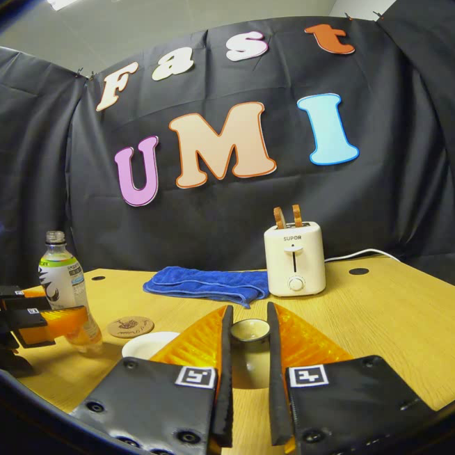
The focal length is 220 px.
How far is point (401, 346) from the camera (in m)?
0.19
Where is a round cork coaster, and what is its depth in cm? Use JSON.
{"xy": [128, 327], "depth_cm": 31.7}
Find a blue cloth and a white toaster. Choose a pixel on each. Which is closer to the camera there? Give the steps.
Blue cloth: at (177, 282), depth ≈ 54.4 cm
White toaster: at (295, 252), depth ≈ 43.8 cm
Compare the depths: 43.8 < 54.4
Closer to the camera: white toaster
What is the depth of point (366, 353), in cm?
19.9
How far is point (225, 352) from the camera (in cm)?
8.3
